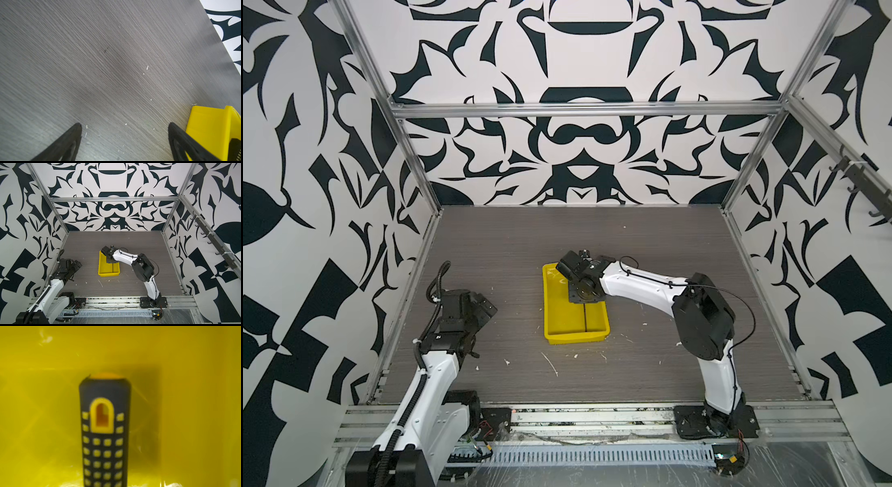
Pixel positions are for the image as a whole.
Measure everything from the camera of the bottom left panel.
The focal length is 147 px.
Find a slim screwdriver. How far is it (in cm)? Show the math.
Pixel: (104, 448)
Opposite edges: (82, 460), (127, 461)
Size in the image = sqrt((127 - 82)^2 + (461 - 460)^2) = 45 px
Physical size ≈ 2.3 cm
Depth = focal length * physical size / size in the image = 147 * 2.3 / 45 = 7.5 cm
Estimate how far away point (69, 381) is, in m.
0.12
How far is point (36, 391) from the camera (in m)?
0.12
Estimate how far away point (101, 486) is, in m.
0.07
